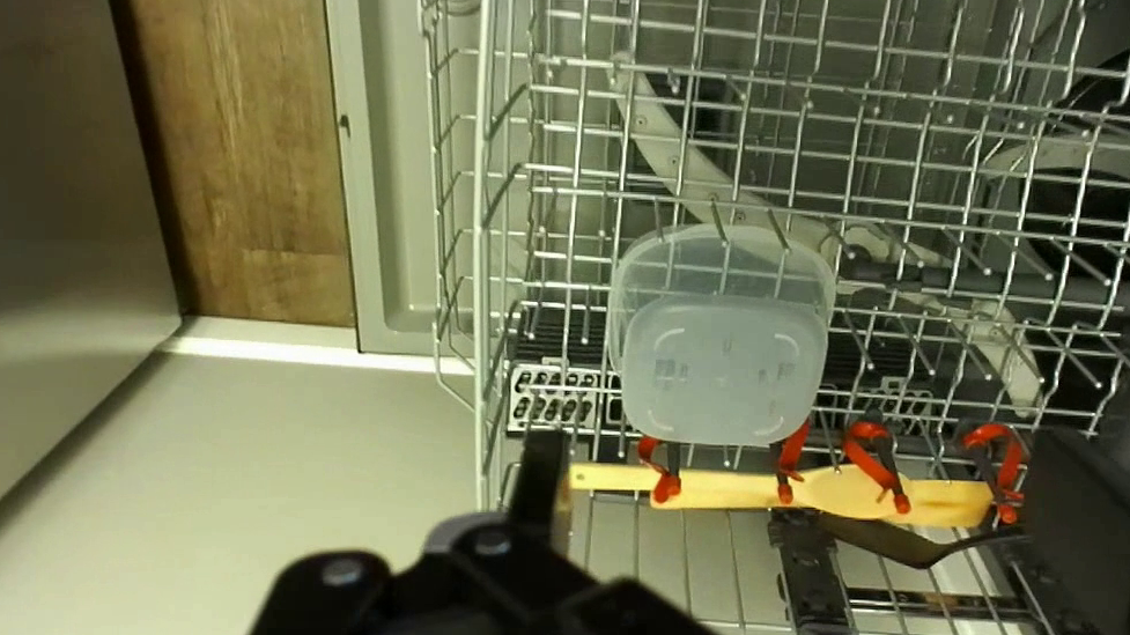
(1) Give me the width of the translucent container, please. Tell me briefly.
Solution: Around 0.165 m, I'd say.
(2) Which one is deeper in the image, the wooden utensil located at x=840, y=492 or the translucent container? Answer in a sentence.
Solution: The wooden utensil is farther.
